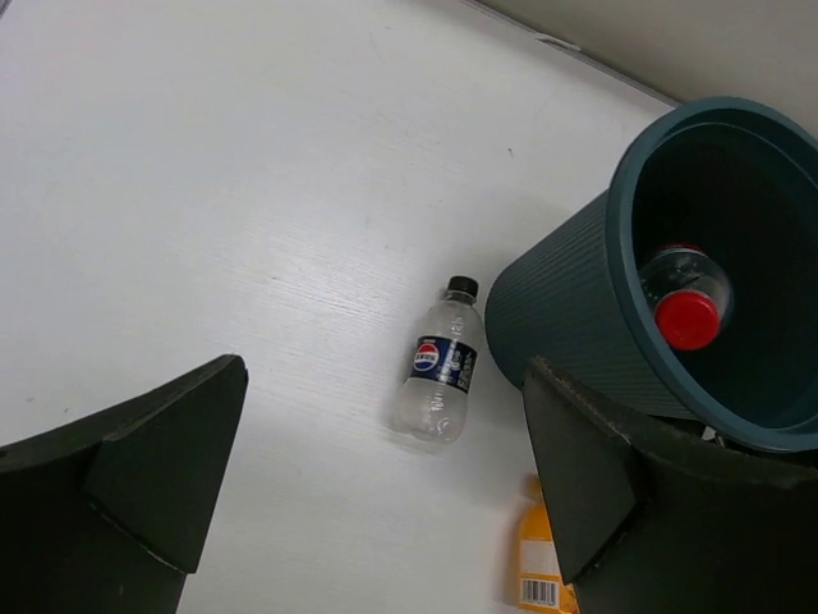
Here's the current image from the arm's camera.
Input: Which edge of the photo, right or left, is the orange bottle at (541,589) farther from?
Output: Left
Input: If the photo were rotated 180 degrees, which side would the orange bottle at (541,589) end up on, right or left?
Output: Left
